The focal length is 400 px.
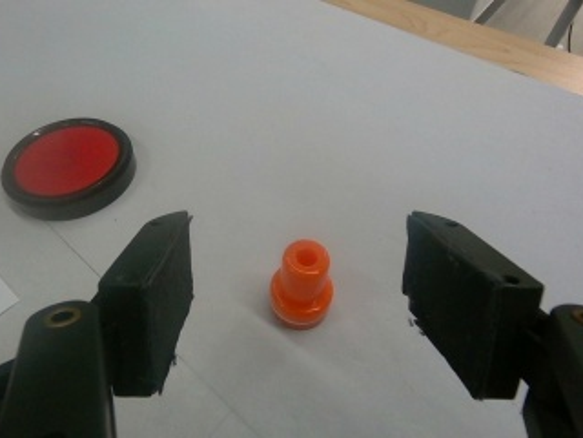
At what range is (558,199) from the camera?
22.4cm

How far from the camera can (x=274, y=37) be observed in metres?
0.32

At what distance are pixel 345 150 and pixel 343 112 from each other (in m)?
0.04

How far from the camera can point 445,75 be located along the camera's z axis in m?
0.29

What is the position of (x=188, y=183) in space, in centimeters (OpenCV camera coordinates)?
(-5.7, -2.0, 21.5)

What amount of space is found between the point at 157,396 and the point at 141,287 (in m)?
0.10

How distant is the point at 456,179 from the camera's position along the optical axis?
0.750 feet

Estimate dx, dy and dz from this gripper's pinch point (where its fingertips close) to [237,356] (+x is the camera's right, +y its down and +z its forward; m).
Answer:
(-0.023, 0.047, 0.046)

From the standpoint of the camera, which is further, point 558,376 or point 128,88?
point 128,88

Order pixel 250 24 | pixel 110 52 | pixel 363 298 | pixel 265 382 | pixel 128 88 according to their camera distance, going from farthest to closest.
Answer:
pixel 250 24
pixel 110 52
pixel 128 88
pixel 363 298
pixel 265 382

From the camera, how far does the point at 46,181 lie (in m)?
0.19

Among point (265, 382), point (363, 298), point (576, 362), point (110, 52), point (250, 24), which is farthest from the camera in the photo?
point (250, 24)

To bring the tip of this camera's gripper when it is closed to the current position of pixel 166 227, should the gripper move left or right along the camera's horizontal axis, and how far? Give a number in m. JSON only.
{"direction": "left", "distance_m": 0.030}

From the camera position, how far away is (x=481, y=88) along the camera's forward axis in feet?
0.94

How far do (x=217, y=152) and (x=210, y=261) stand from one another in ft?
0.25

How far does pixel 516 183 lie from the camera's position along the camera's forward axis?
9.06 inches

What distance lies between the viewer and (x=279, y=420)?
0.477ft

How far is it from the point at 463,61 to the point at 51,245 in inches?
12.07

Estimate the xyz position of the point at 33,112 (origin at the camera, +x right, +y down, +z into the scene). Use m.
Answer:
(-0.170, -0.071, 0.248)

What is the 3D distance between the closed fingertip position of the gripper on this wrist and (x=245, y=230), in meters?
0.09

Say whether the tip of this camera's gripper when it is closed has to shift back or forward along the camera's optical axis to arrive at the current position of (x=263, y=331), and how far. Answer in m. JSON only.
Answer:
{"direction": "forward", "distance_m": 0.053}

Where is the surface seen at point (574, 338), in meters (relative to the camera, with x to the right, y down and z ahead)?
(0.044, 0.019, 0.065)

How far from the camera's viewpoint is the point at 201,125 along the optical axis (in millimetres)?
247

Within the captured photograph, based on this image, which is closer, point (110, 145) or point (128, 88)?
point (110, 145)

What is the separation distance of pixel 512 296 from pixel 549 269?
0.15m

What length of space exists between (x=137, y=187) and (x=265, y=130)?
85mm

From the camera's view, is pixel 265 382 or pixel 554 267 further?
pixel 554 267
